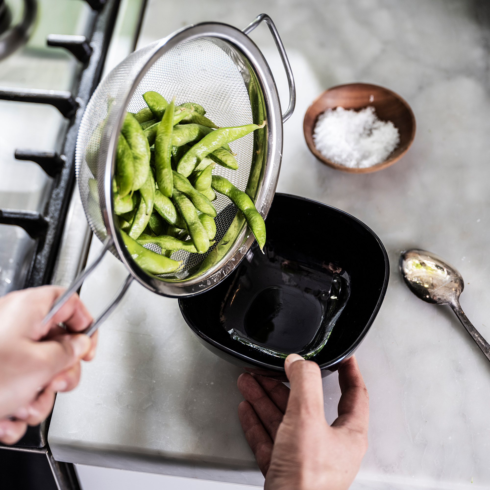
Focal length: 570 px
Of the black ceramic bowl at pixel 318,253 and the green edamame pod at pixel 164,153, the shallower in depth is the green edamame pod.
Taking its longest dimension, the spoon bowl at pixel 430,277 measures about 55 millimeters.
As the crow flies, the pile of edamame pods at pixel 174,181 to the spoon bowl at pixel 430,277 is 211 millimeters.
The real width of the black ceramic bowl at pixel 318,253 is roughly 153 millimeters.
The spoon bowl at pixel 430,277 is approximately 36 millimeters in width.
